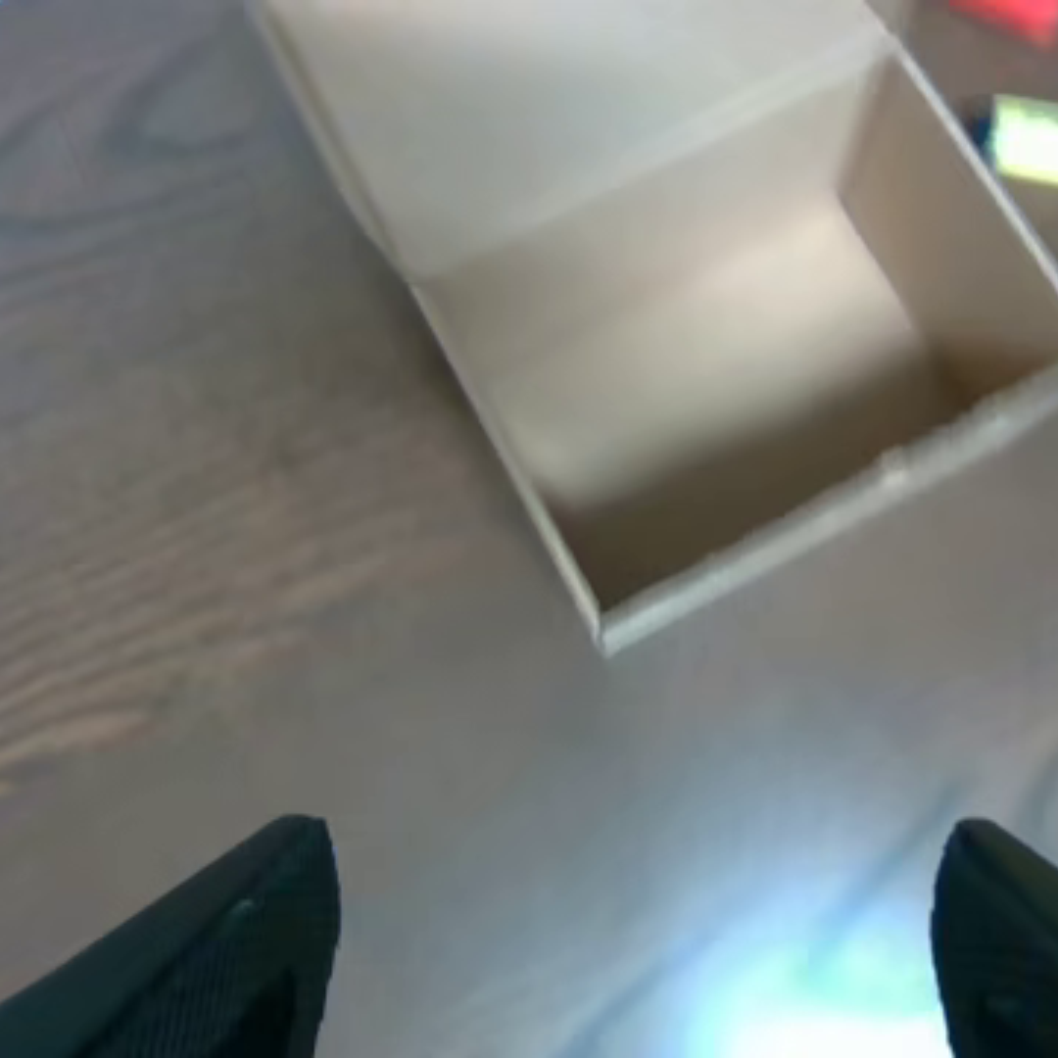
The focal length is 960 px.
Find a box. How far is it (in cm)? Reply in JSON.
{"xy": [759, 321], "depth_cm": 42.0}
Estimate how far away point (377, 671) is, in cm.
39.5
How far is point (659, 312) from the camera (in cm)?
42.1
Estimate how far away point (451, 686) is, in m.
0.39
